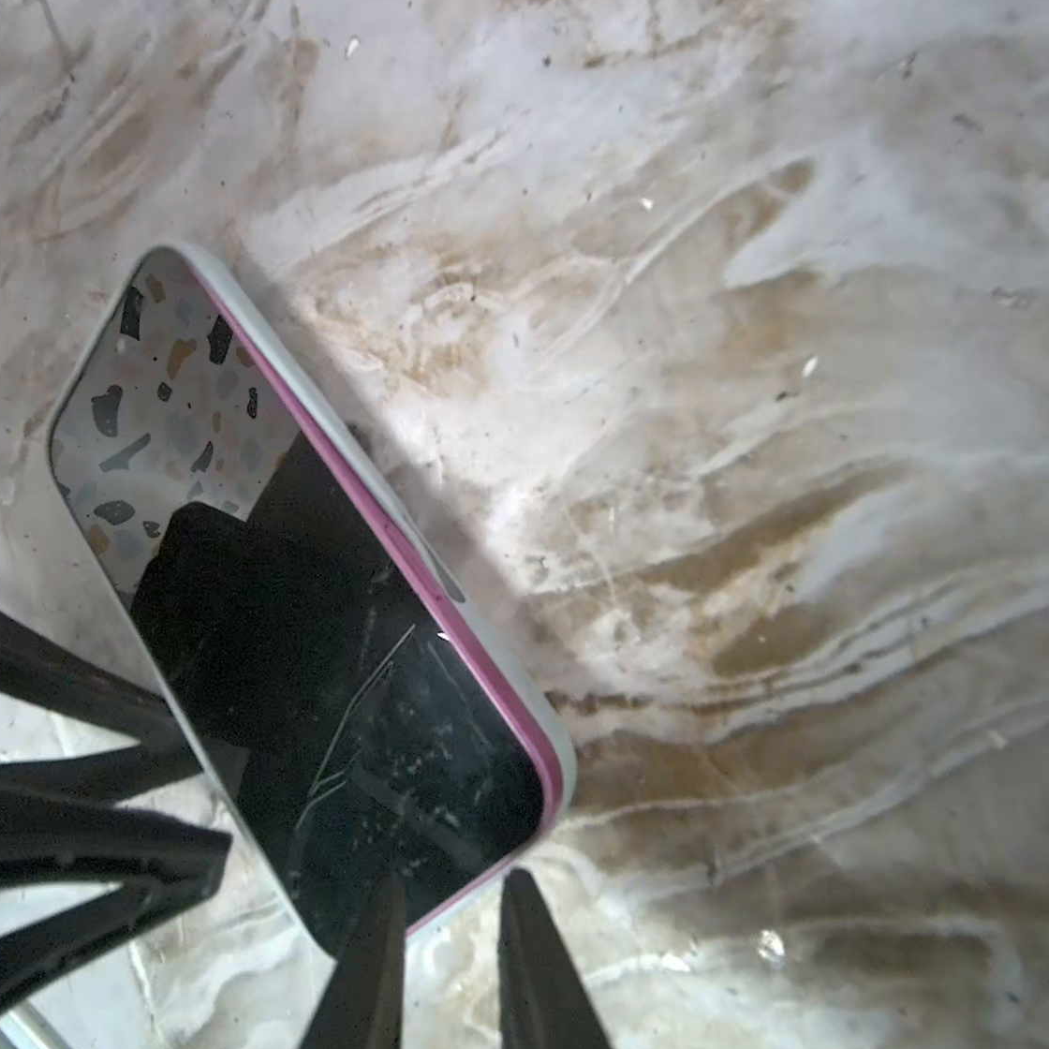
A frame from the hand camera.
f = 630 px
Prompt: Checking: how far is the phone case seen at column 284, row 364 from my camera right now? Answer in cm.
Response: 13.7 cm

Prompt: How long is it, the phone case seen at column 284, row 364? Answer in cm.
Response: 15.5 cm

